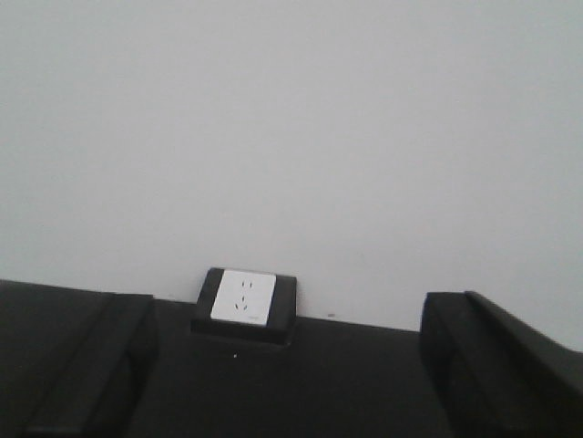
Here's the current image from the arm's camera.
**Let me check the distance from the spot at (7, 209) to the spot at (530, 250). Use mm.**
Somewhere around 874 mm.

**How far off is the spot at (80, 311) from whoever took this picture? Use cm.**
The camera is 75.0 cm from the spot at (80, 311).

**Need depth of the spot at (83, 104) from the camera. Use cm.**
Looks like 73.3 cm.

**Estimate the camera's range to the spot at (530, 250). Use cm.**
Its depth is about 68.3 cm.

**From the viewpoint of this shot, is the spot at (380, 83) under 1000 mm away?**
Yes

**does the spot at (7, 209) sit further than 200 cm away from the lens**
No

